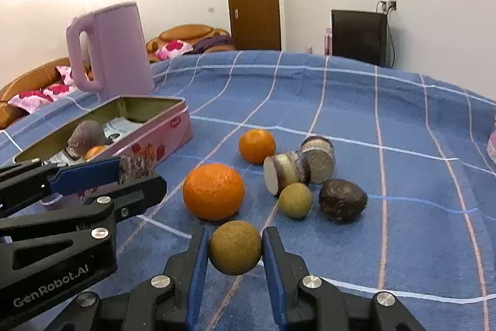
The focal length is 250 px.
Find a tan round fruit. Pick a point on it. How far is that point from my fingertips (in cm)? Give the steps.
Where the fingertips would meet: pixel (234, 237), depth ≈ 12.9 cm
Tan round fruit: pixel (235, 247), depth ≈ 10.7 cm
Ahead = object depth - fingertip depth = 10.7 - 12.9 = -2.2 cm
Right of the fingertips ≈ 0.0 cm
Down from the fingertips ≈ -0.2 cm
Straight-line distance = √(ahead² + right² + down²) = √((-2.2)² + 0.0² + (-0.2)²) = 2.2 cm
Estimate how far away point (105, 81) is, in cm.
44.9
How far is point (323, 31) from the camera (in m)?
2.366
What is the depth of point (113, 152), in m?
0.210
